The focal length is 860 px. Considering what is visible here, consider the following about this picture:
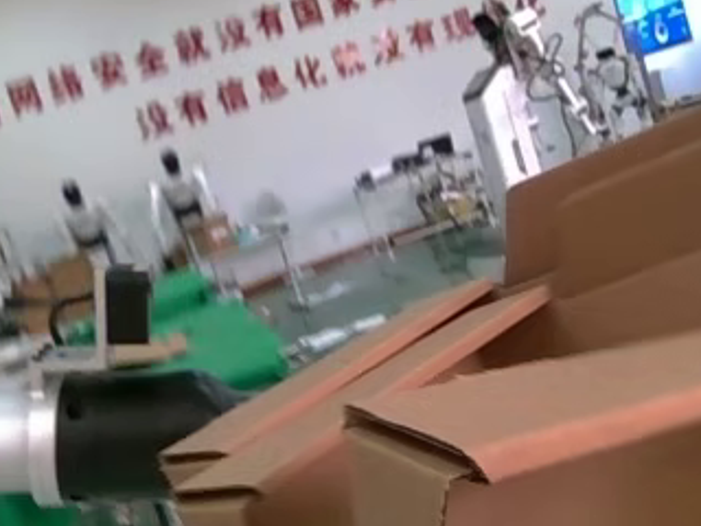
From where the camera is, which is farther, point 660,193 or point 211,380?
point 211,380

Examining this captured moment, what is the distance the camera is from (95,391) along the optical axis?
469 mm

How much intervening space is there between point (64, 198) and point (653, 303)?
6576 mm

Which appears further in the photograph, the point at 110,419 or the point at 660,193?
the point at 110,419

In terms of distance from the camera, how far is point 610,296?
33.1 centimetres

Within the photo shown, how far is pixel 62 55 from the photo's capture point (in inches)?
254.47

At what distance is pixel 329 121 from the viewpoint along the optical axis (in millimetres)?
6577

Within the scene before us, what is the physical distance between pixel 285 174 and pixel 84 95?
1.58 metres

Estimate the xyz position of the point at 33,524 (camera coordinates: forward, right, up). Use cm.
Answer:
(158.6, -59.7, -49.3)

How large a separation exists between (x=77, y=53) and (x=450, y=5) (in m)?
2.78

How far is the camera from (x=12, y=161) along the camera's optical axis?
6.45m

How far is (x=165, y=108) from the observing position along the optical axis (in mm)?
6507

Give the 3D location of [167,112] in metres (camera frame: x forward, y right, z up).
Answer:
(6.507, -1.353, 1.101)

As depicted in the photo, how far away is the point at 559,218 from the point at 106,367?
0.855 ft

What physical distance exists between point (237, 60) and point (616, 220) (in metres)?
6.44

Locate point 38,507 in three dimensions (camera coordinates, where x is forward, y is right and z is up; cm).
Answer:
(159.4, -59.0, -46.2)

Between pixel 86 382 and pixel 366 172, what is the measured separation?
6179 millimetres

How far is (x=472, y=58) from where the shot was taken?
6640 mm

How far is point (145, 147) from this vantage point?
21.322 feet

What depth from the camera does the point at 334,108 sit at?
6580 mm
